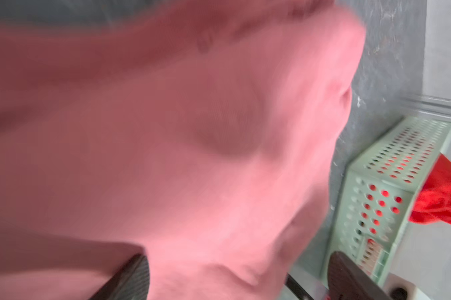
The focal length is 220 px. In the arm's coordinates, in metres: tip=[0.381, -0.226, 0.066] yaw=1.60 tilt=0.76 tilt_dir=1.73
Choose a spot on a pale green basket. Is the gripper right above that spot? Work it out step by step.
Pale green basket: pixel (385, 177)
Going straight down, the gripper lands at: (176, 209)
Gap right in the picture ≈ 0.256 m
Gap up in the picture ≈ -0.063 m (measured parallel to the ground, though from here the point appears above the landing spot)
Picture right, in the arm's axes = (cos(yaw), sin(yaw)) = (cos(1.60), sin(1.60)) = (-0.029, 1.000)
Picture up, in the arm's axes = (-sin(yaw), cos(yaw)) = (-1.000, -0.029)
Move = gap right · picture right + gap up · picture up = 0.256 · (-0.029, 1.000) + (-0.063) · (-1.000, -0.029) = (0.056, 0.258) m
Goal = tip + move = (0.381, -0.226) + (0.056, 0.258) = (0.437, 0.032) m
Distance to move = √(0.056² + 0.258²) = 0.264 m
Lined up (within 0.02 m)? 0.264 ≥ 0.02, so no
